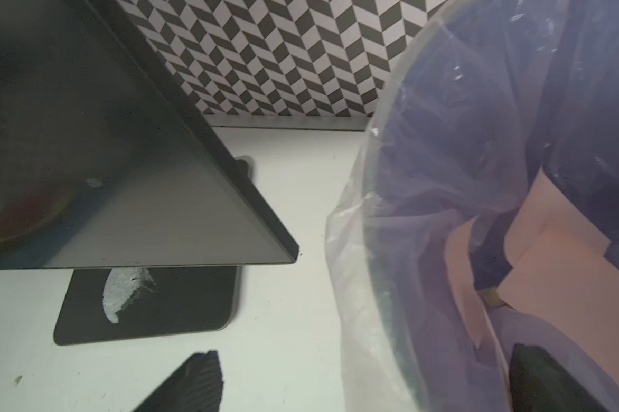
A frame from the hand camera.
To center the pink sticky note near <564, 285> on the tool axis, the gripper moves 15.0 centimeters right and 8.5 centimeters down.
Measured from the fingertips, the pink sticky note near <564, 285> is 20.5 centimeters away.
